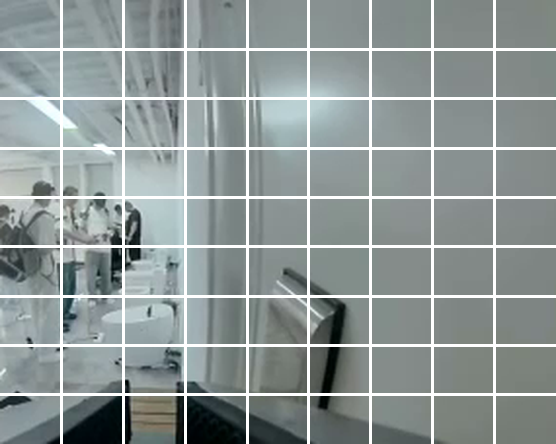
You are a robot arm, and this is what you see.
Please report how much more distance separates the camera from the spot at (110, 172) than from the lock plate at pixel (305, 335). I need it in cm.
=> Approximately 403.3cm
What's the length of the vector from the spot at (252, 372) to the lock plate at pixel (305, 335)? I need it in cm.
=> Approximately 14.9cm
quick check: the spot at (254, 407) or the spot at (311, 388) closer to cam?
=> The spot at (254, 407)
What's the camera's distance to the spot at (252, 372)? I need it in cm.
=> Approximately 25.9cm
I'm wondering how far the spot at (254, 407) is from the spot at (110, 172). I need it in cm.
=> Approximately 493.1cm
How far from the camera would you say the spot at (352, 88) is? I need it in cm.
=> Approximately 12.6cm
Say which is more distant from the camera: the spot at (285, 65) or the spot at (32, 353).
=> The spot at (32, 353)
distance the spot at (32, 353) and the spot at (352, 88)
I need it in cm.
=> Approximately 325.5cm
